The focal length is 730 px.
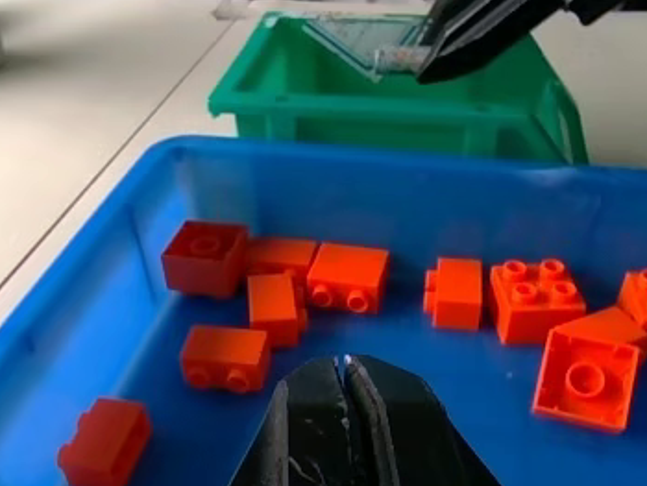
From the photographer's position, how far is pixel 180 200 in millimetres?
325

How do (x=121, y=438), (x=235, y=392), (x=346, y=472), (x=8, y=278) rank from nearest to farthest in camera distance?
(x=346, y=472) < (x=121, y=438) < (x=235, y=392) < (x=8, y=278)

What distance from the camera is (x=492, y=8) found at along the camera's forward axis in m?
0.325

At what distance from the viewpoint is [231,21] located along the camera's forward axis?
2.116ft

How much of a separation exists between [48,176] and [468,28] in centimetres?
24.8

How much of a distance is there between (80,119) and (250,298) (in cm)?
26.0

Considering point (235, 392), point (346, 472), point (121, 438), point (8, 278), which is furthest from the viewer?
point (8, 278)

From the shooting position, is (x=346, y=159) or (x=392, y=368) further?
(x=346, y=159)

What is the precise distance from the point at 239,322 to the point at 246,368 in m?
0.040

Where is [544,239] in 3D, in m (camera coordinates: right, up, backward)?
(0.089, 0.001, -0.305)

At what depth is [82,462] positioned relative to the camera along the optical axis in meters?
0.226

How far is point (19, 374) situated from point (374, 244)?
0.162 m

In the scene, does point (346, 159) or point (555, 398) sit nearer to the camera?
point (555, 398)

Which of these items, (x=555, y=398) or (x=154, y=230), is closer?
(x=555, y=398)

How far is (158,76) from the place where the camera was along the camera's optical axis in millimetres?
543

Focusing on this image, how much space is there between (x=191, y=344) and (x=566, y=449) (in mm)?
138

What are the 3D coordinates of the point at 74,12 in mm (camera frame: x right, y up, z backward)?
(-226, 209, -670)

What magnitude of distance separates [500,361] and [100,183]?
0.251 metres

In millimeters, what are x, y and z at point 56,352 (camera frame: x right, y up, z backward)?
(-89, -36, -233)

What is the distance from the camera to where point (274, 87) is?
39.3 centimetres

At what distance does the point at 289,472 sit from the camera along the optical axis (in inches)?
2.58

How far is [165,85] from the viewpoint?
0.530 m

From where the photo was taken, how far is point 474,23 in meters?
0.333
